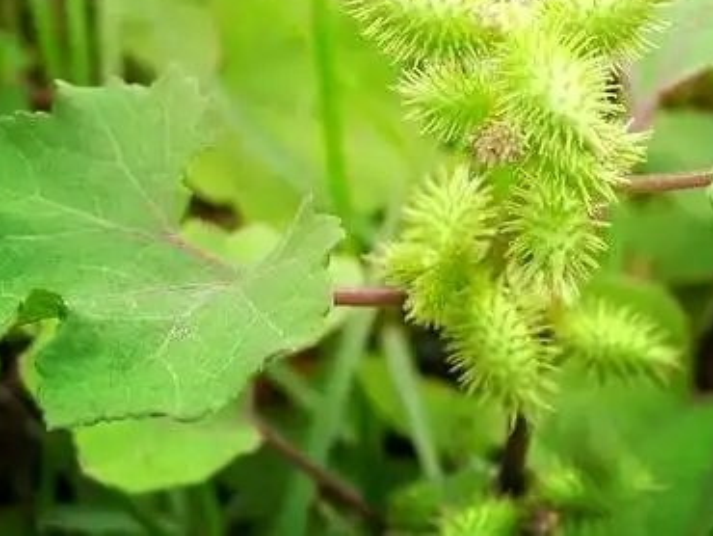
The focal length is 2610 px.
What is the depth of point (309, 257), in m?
0.423
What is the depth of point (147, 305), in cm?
43.0
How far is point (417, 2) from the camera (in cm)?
42.2
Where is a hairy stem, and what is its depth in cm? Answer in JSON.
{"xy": [677, 180], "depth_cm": 44.5}
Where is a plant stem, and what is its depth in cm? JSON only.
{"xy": [315, 471], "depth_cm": 51.6}
